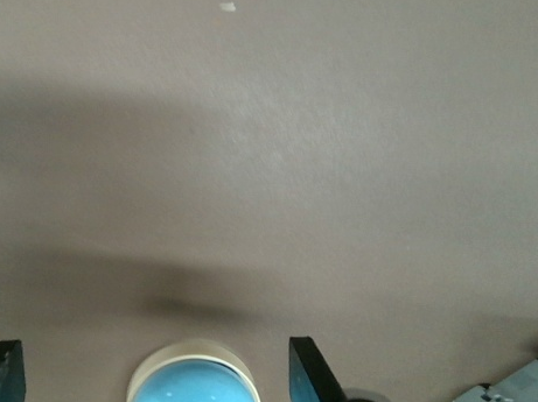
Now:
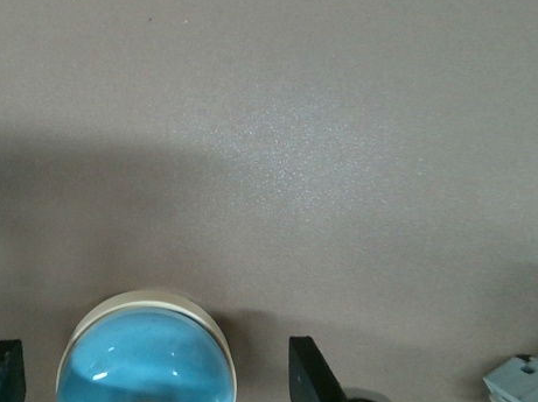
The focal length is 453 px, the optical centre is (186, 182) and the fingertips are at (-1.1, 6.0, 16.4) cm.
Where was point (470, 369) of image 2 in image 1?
[442, 395]
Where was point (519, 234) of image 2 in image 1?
[487, 292]
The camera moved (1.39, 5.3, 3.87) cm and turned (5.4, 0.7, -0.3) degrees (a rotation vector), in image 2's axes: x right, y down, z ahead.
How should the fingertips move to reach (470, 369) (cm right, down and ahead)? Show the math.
Match in image 1: (442, 395)
Lens distortion: small
With the camera's turn undone = (442, 395) rotated by (-5.4, -0.7, 0.3) degrees = (446, 449)
Disparity in y = 449 - 369 = 80 px
Pixels from centre = 449 - 182 = 267 px
Depth = (focal length × move down - pixels from centre × move ahead) / disparity = (453 × 5.3 - 267 × 3.87) / 80 = (2400.9 - 1033.29) / 80 = 1367.61 / 80 = 17.1 cm
Right of the camera ≈ 10.9 cm
Down from the camera ≈ 7.2 cm
From the fingertips = (right, down, depth) - fingertips = (10.9, 7.2, 17.1) - (-1.1, 6.0, 16.4) = (12.0, 1.2, 0.7) cm
Between the fingers? no
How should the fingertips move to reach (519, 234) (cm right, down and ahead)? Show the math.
Match in image 1: (487, 292)
Lens distortion: small
With the camera's turn undone = (487, 292) rotated by (-5.4, -0.7, 0.3) degrees = (487, 339)
Disparity in y = 339 - 234 = 105 px
Pixels from centre = 339 - 182 = 157 px
Depth = (focal length × move down - pixels from centre × move ahead) / disparity = (453 × 5.3 - 157 × 3.87) / 105 = (2400.9 - 607.59) / 105 = 1793.31 / 105 = 17.1 cm
Right of the camera ≈ 12.8 cm
Down from the camera ≈ 2.0 cm
From the fingertips = (right, down, depth) - fingertips = (12.8, 2.0, 17.1) - (-1.1, 6.0, 16.4) = (13.9, -4.0, 0.7) cm
Between the fingers? no
